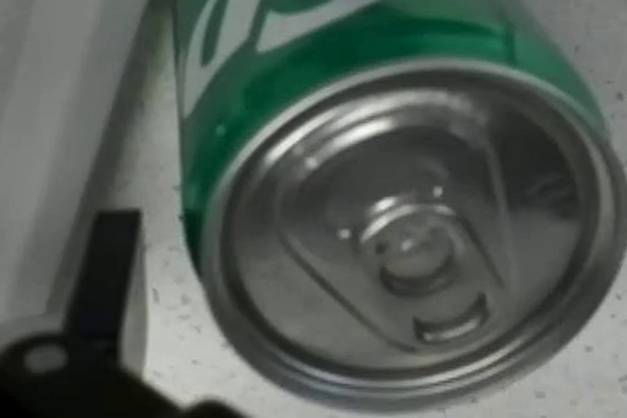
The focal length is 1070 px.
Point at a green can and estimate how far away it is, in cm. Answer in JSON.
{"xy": [407, 216], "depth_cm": 13.0}
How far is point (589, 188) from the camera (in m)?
0.13
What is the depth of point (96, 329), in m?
0.12
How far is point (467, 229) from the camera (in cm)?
13.2
